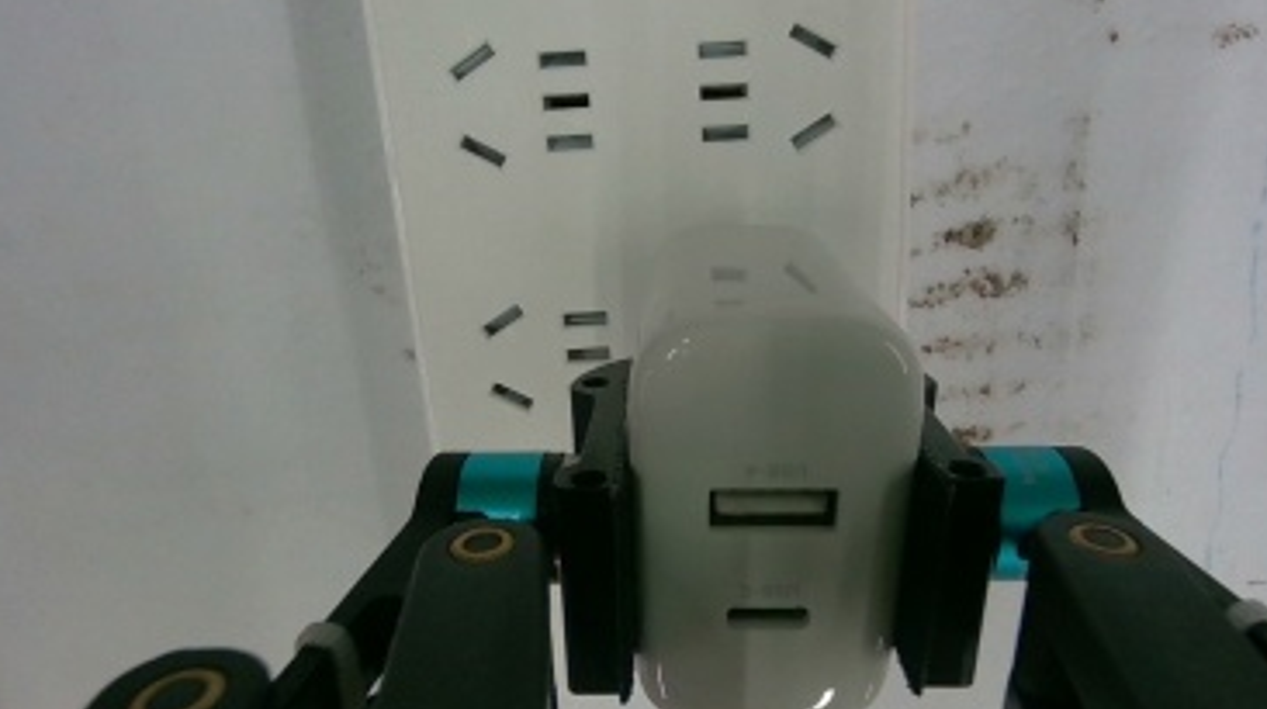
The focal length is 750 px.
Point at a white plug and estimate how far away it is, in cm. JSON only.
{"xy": [777, 375], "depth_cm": 7.9}
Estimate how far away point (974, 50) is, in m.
0.14
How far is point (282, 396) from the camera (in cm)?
16.4
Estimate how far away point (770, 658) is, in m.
0.09
